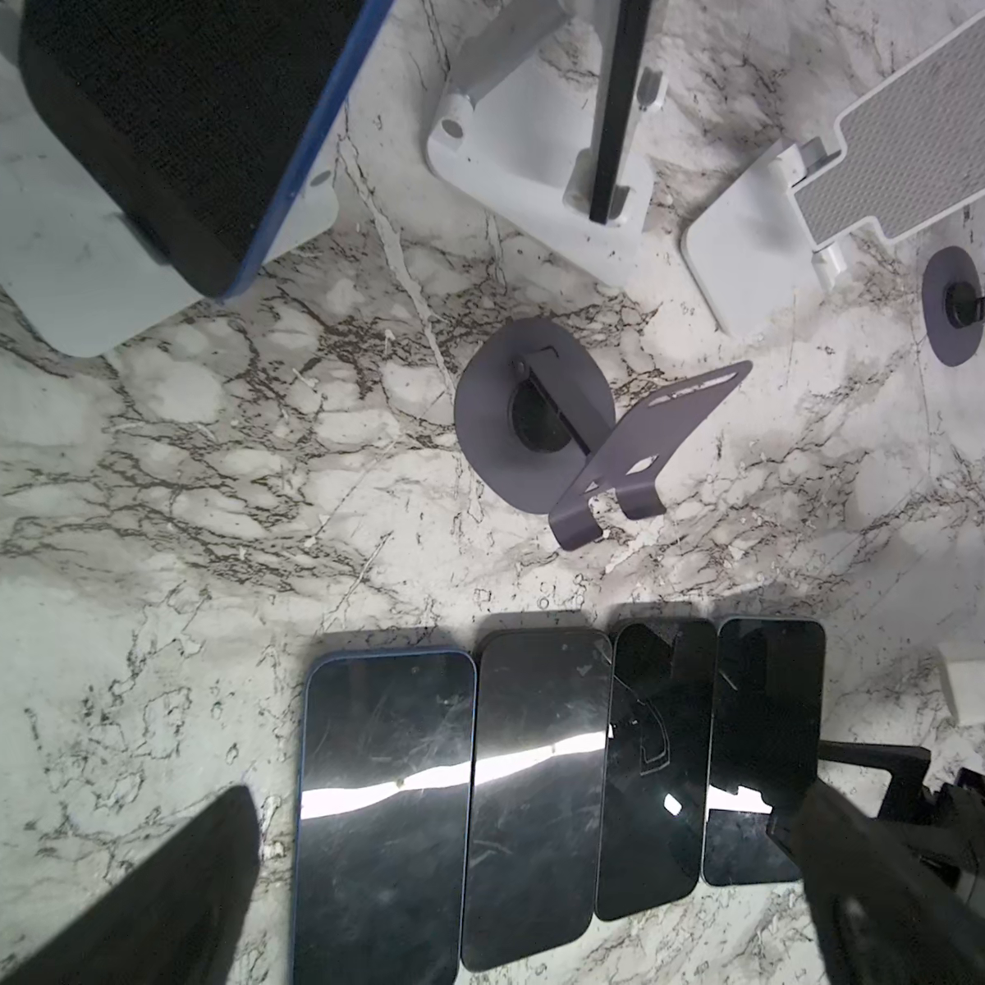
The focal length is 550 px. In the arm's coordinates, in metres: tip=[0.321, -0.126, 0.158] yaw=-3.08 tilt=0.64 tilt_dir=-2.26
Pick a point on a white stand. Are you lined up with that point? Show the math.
White stand: pixel (55, 255)
Spot straight below the gripper: (350, 633)
Offset right in the picture ≈ -0.093 m
Offset up in the picture ≈ 0.126 m
Picture right, in the arm's axes = (cos(yaw), sin(yaw)) = (cos(-3.08), sin(-3.08)) = (-0.998, -0.062)
Picture up, in the arm's axes = (-sin(yaw), cos(yaw)) = (0.062, -0.998)
Move = offset right × picture right + offset up × picture up = -0.093 × (-0.998, -0.062) + 0.126 × (0.062, -0.998) = (0.101, -0.120) m
Target = tip + move = (0.321, -0.126) + (0.101, -0.120) = (0.422, -0.246) m
Length of the move = √(0.101² + (-0.120)²) = 0.157 m
Lined up (within 0.02 m)? 0.157 ≥ 0.02, so no
